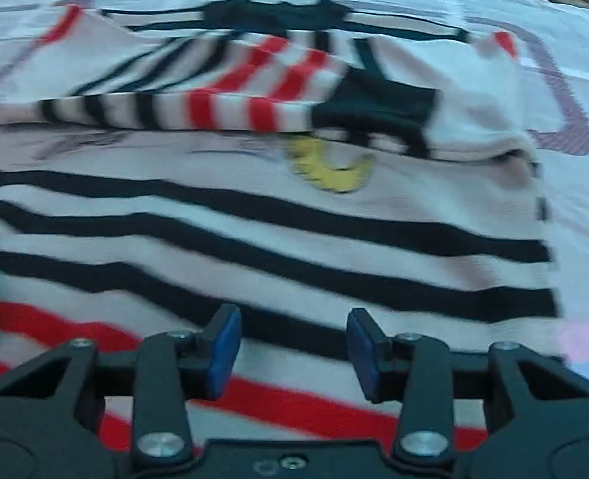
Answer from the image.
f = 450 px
Guess how far the surface at [313, 350] is from the lens. Use cm. Leave out the unit.

18.7

Does the surface at [468, 141] sit beyond the 60 cm mark from the camera?

Nope

Could you estimate how far the surface at [196, 39] is from the camera, in cm? Leave out the unit.

34.2

What's the as-the-crow-flies distance from the surface at [141, 332] to the surface at [59, 329], in cm? Leave out the unit.

4.4

What is the distance between the camera and the surface at [141, 332], in cm? Leave out the unit.

18.5

In this picture, how far from the camera is the surface at [236, 8], in cm? Leave out the unit.

43.0

